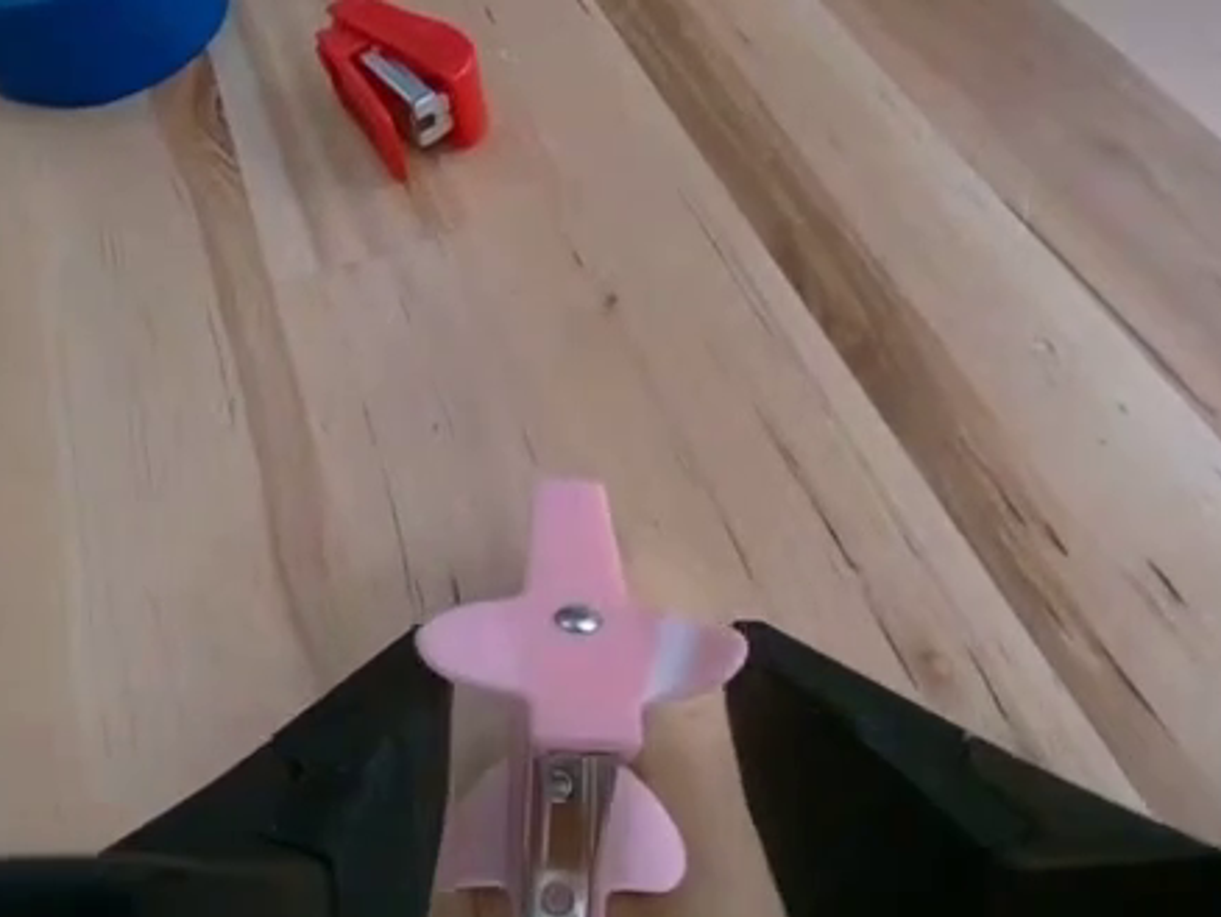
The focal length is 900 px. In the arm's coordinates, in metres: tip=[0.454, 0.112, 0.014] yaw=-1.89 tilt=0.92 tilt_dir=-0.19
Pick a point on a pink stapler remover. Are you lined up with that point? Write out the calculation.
Pink stapler remover: at (570, 731)
Where the gripper would land if lowered straight down: (599, 655)
Error right in the picture ≈ -0.002 m
Error up in the picture ≈ -0.017 m
Picture right, in the arm's axes = (cos(yaw), sin(yaw)) = (cos(-1.89), sin(-1.89)) = (-0.314, -0.949)
Picture up, in the arm's axes = (-sin(yaw), cos(yaw)) = (0.949, -0.314)
Move = error right × picture right + error up × picture up = -0.002 × (-0.314, -0.949) + (-0.017) × (0.949, -0.314) = (-0.016, 0.007) m
Goal = tip + move = (0.454, 0.112) + (-0.016, 0.007) = (0.438, 0.119) m
Distance to move = √((-0.016)² + 0.007²) = 0.017 m
Lined up (within 0.02 m)? 0.017 < 0.02, so yes
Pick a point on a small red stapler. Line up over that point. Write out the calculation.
Small red stapler: at (402, 71)
Where the gripper would land if lowered straight down: (599, 655)
Error right in the picture ≈ -0.035 m
Error up in the picture ≈ 0.128 m
Picture right, in the arm's axes = (cos(yaw), sin(yaw)) = (cos(-1.89), sin(-1.89)) = (-0.314, -0.949)
Picture up, in the arm's axes = (-sin(yaw), cos(yaw)) = (0.949, -0.314)
Move = error right × picture right + error up × picture up = -0.035 × (-0.314, -0.949) + 0.128 × (0.949, -0.314) = (0.132, -0.007) m
Goal = tip + move = (0.454, 0.112) + (0.132, -0.007) = (0.586, 0.105) m
Distance to move = √(0.132² + (-0.007)²) = 0.132 m
Lined up to begin with (within 0.02 m)? 0.132 ≥ 0.02, so no
